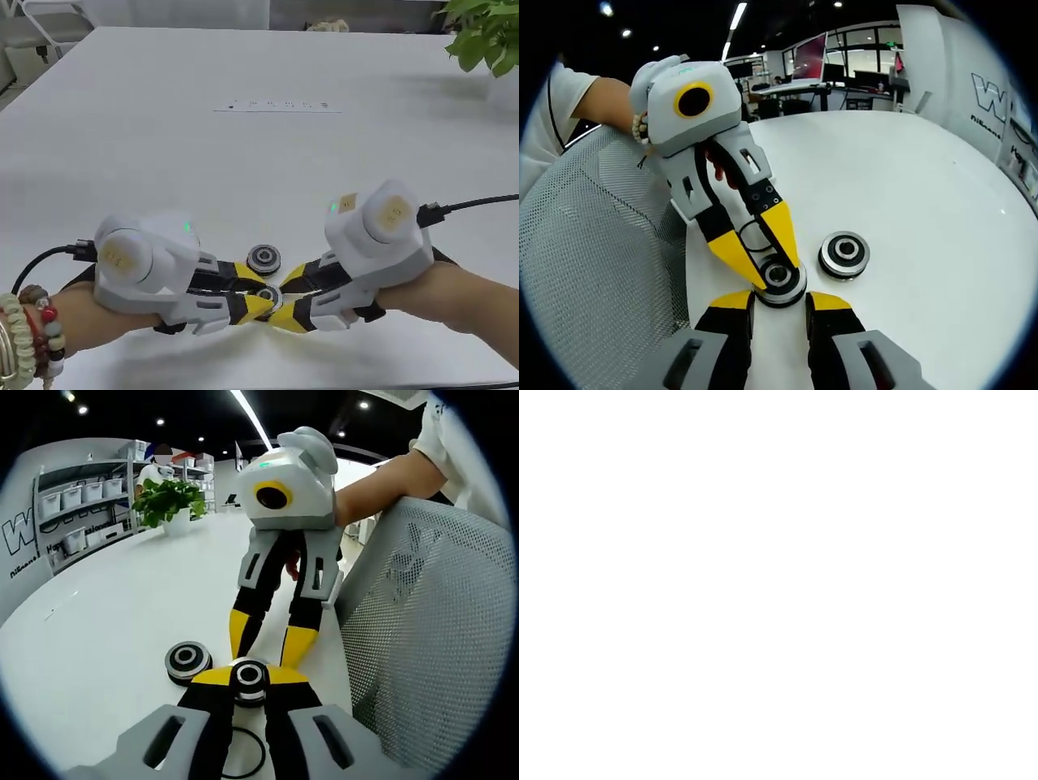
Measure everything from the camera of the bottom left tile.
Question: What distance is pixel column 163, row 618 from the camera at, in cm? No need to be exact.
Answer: Pixel column 163, row 618 lies at roughly 21 centimetres from the camera.

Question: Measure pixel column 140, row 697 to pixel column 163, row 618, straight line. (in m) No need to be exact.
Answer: The distance of pixel column 140, row 697 from pixel column 163, row 618 is about 0.12 metres.

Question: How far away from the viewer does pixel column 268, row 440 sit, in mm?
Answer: Pixel column 268, row 440 appears at a camera distance of 3305 millimetres.

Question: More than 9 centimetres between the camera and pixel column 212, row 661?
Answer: Yes

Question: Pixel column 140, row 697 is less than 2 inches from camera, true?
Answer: No

